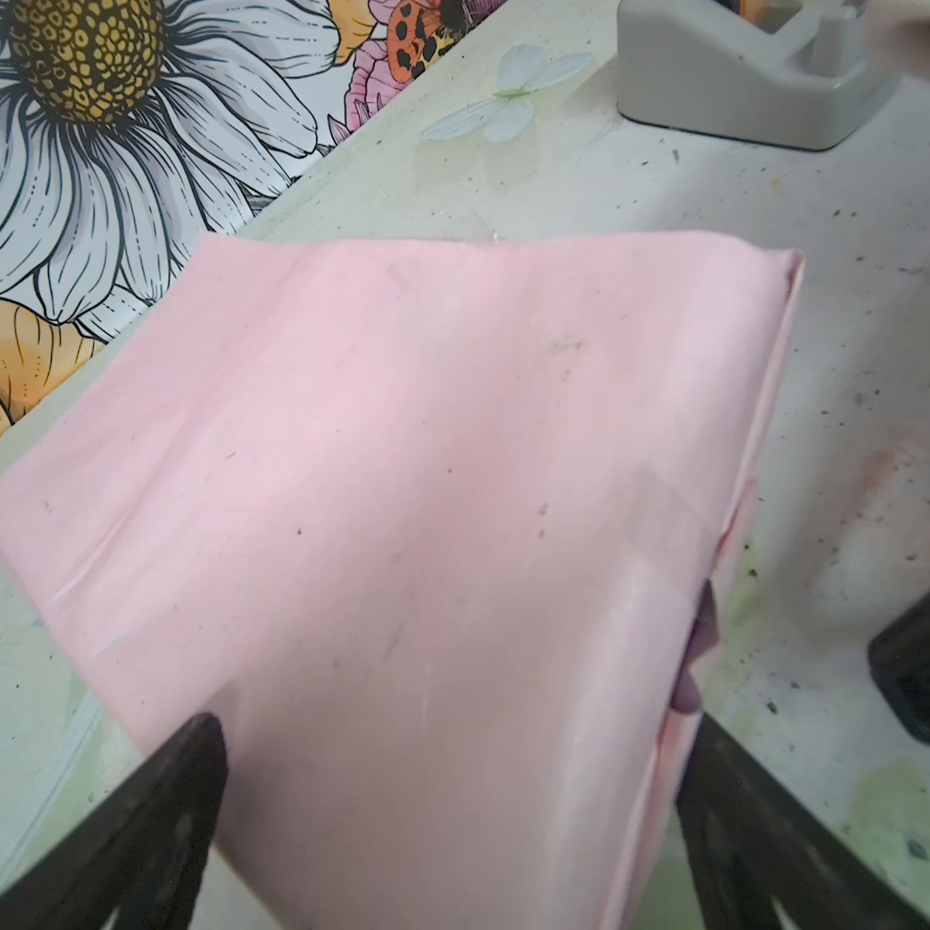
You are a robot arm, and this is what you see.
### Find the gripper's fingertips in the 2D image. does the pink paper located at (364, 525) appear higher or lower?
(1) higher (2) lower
(1) higher

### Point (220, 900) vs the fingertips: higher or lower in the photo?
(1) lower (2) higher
(1) lower

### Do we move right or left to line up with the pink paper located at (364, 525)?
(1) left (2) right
(1) left

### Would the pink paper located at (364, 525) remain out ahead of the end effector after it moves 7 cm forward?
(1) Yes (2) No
(2) No

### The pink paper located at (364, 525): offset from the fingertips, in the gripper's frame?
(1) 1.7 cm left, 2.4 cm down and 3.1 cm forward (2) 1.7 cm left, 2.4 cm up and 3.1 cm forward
(2) 1.7 cm left, 2.4 cm up and 3.1 cm forward

